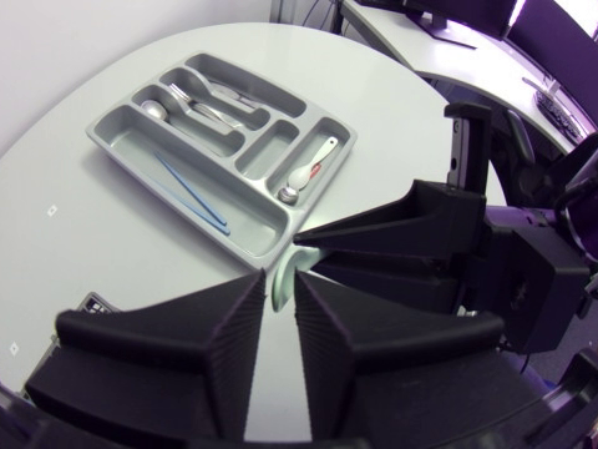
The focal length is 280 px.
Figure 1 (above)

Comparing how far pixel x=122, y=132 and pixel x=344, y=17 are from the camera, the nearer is pixel x=122, y=132.
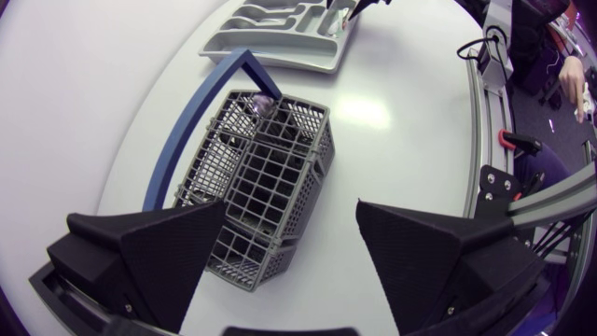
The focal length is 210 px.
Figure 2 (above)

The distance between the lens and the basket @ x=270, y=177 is 9.0 inches.
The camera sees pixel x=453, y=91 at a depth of 12.1 inches.
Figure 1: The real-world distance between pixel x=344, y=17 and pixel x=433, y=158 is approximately 38.0 inches.
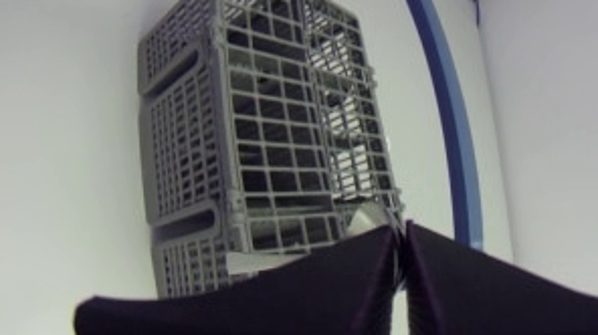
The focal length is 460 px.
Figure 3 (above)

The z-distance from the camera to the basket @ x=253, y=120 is 10.2 inches.
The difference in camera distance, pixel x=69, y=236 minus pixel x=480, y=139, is -20.4 inches.
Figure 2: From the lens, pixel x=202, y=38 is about 23.9 inches away.
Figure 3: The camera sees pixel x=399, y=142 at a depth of 23.3 inches.
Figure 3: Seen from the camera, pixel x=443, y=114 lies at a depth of 8.9 inches.
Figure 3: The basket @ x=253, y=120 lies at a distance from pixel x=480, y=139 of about 25.4 inches.
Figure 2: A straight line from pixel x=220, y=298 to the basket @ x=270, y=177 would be 10.0 inches long.
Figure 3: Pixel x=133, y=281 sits 11.9 inches from the camera.
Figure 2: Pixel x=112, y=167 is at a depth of 20.3 inches.
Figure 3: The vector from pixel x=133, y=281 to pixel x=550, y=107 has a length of 31.6 inches.
